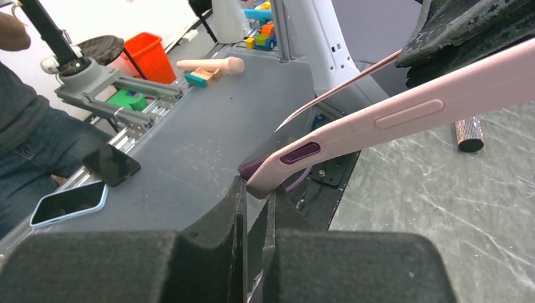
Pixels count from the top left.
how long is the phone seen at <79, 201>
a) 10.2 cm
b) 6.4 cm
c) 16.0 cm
c

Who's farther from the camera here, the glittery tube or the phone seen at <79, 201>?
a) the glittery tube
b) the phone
b

